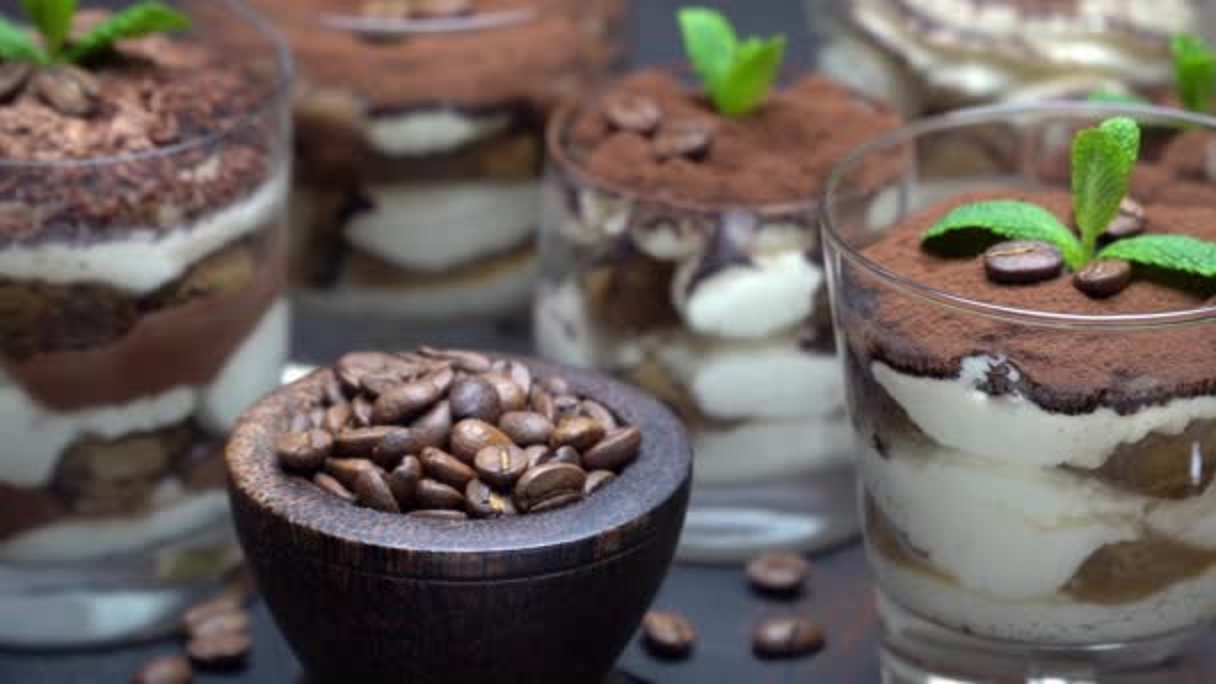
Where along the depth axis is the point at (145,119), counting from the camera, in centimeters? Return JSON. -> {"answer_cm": 49.2}
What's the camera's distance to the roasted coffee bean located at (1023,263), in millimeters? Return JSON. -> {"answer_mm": 449}
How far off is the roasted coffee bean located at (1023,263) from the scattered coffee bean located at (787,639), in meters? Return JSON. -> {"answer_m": 0.084}
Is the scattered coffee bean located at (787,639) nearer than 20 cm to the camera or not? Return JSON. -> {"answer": false}
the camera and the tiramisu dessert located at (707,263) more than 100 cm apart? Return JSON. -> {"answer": false}
